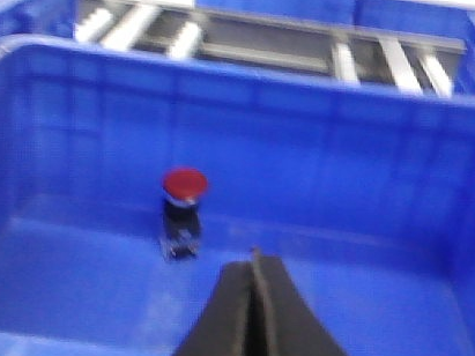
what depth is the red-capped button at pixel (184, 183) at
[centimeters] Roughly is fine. About 45 centimeters
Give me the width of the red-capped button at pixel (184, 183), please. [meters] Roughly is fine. About 0.03 meters
